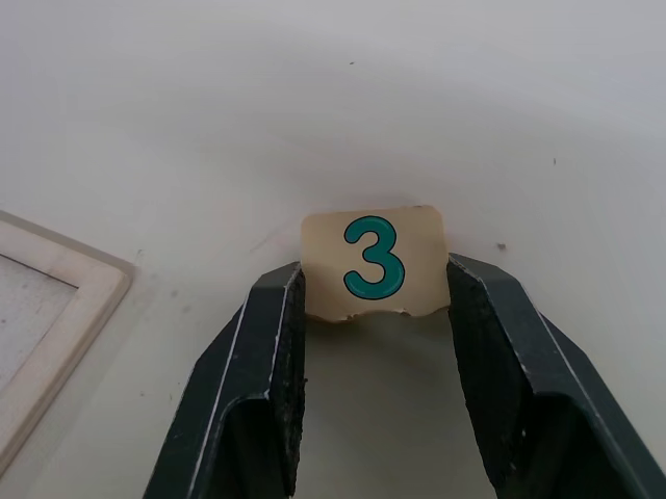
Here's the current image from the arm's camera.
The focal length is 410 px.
For the log: distance between pixel (285, 281) and pixel (19, 331)?
A) 47 millimetres
B) 68 millimetres
Answer: B
For the log: distance between pixel (509, 310) and pixel (350, 449)?
A) 42 millimetres
B) 25 millimetres
C) 70 millimetres
D) 118 millimetres
Answer: A
For the log: distance between pixel (129, 299) and pixel (563, 296)?
A) 458 millimetres
B) 222 millimetres
C) 107 millimetres
D) 52 millimetres
Answer: C
Tell me the distance between the camera and pixel (129, 299).
A) 65 millimetres
B) 42 millimetres
C) 101 millimetres
D) 159 millimetres
Answer: C
What distance separates pixel (509, 310) from the camera?
A) 22 millimetres
B) 39 millimetres
C) 67 millimetres
Answer: C
Camera distance of pixel (19, 331)?
A) 61 millimetres
B) 97 millimetres
Answer: B
What's the distance to pixel (285, 281) from the camera position?
A) 84 millimetres
B) 154 millimetres
C) 46 millimetres
Answer: A
Pixel (563, 296) — depth?
A) 99 millimetres
B) 70 millimetres
Answer: A
